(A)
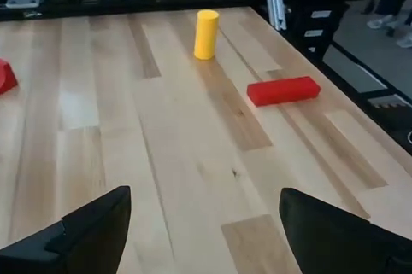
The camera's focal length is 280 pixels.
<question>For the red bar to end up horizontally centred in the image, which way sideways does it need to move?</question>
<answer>left</answer>
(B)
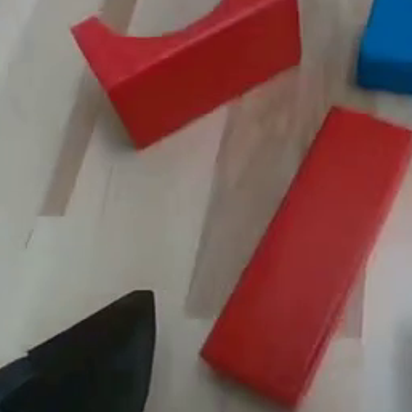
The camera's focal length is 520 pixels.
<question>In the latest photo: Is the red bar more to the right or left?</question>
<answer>right</answer>
